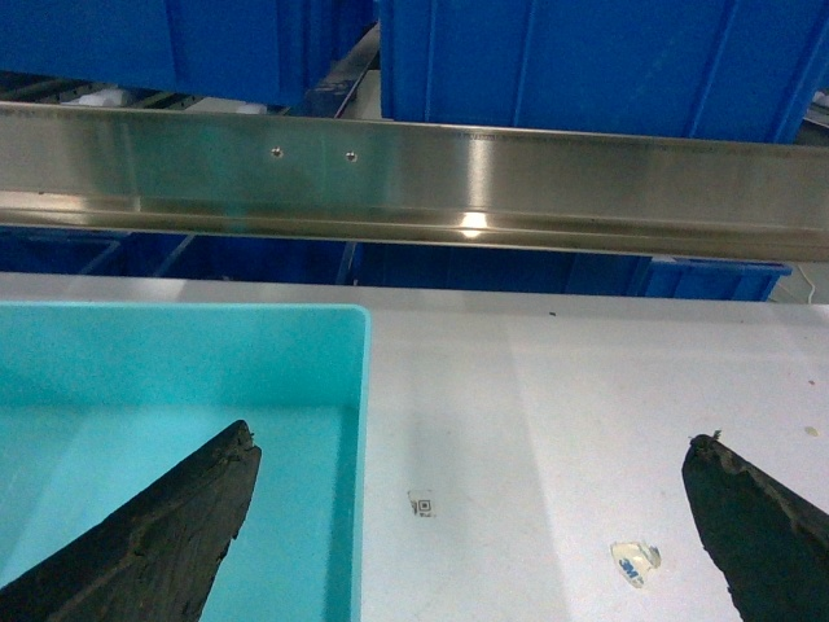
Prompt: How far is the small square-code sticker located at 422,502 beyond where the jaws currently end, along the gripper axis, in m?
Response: ~0.166m

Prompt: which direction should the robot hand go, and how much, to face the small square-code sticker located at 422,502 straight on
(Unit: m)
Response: 0.013m left, 0.212m down

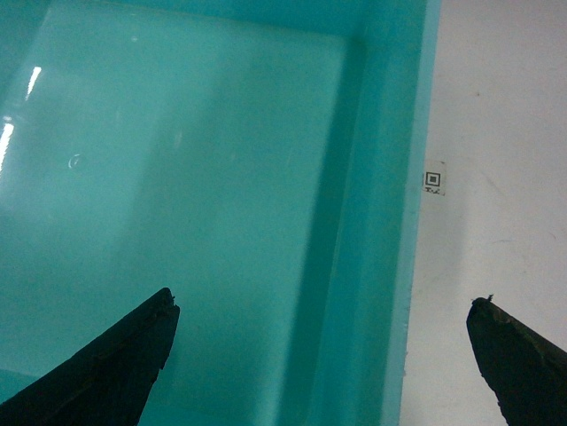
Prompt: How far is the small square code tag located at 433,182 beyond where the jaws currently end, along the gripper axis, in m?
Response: ~0.104m

